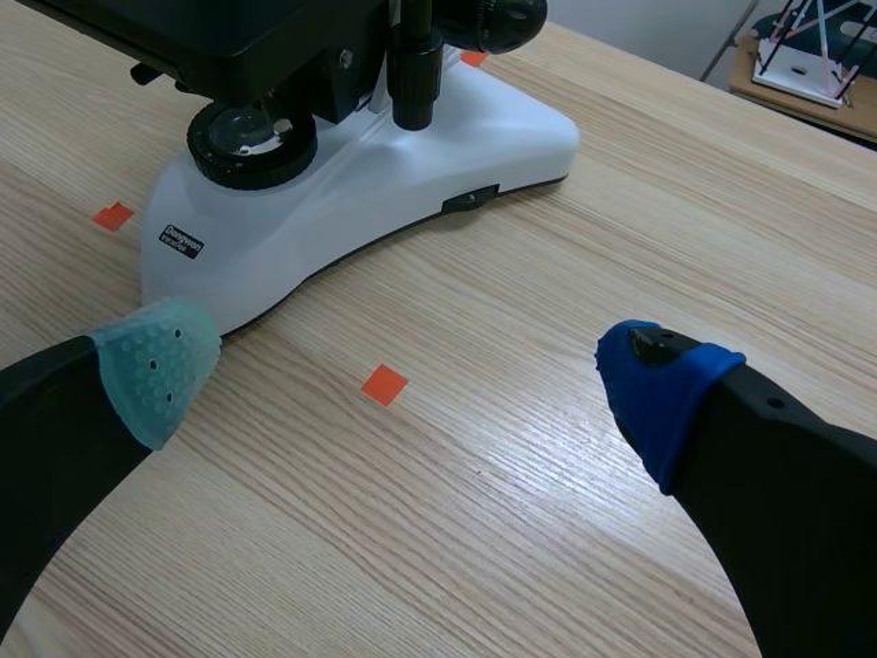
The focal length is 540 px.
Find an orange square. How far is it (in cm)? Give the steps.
Location: (385, 384)
Endpoints: (374, 398), (393, 372)
Apparent size = √((393 - 374)² + (398 - 372)²) = 32 px
Actual size ≈ 1.8 cm
Distance from the camera = focal length · actual size / apparent size = 540 · 1.8 / 32 = 30.4 cm
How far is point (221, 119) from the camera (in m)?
0.274
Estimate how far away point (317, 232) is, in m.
0.292
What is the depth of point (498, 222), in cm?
36.4
